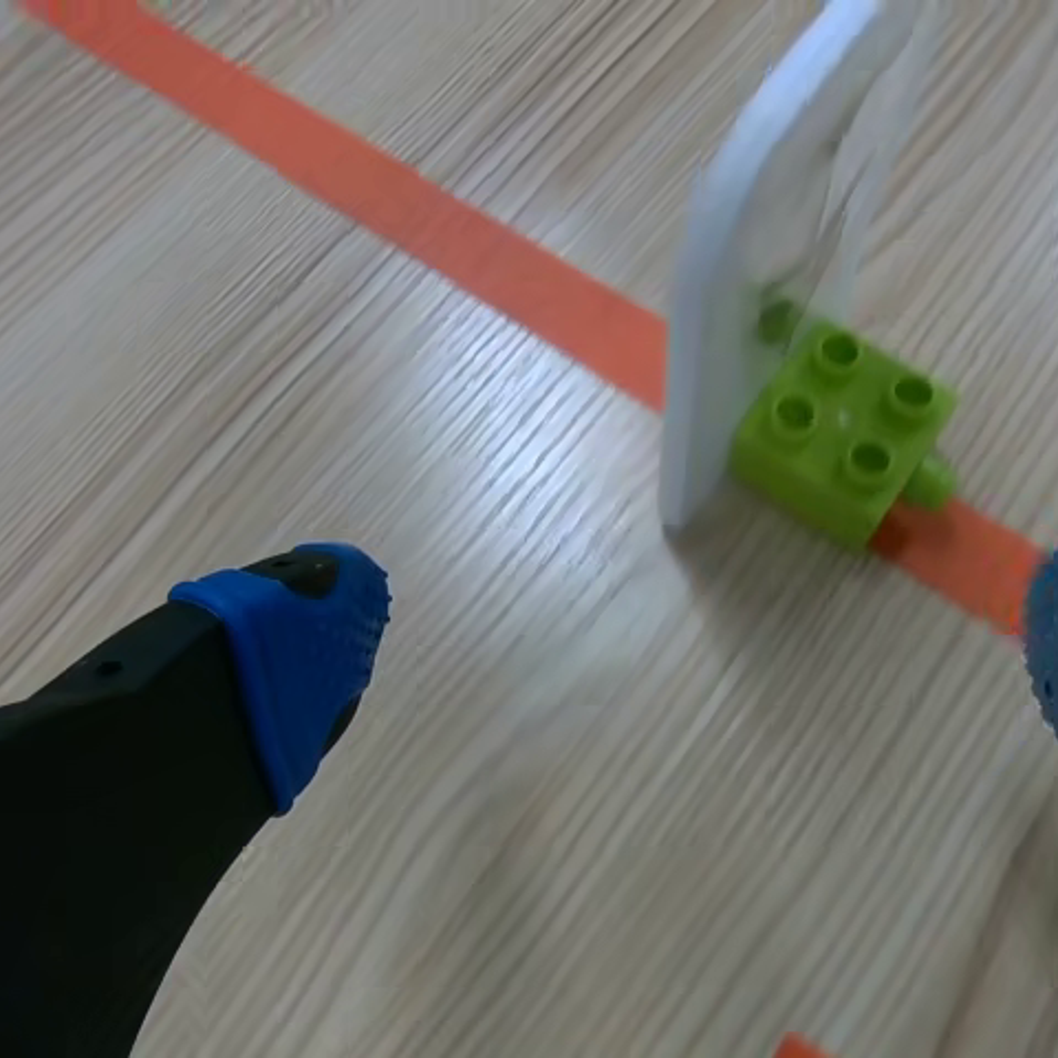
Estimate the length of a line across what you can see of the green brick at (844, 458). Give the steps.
Actual size ~ 3.6 cm
Endpoints: (806, 523), (902, 364)
Size in the image = sqrt((902 - 806)**2 + (523 - 364)**2) = 186 px
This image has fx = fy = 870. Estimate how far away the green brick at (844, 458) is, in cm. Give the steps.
Depth = focal length * actual size / size in the image = 870 * 3.6 / 186 = 16.8 cm
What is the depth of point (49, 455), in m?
0.199
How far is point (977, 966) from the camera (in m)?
0.152
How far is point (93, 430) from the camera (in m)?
0.201
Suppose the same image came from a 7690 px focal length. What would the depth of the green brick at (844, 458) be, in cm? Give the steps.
Depth = focal length * actual size / size in the image = 7690 * 3.6 / 186 = 148.8 cm
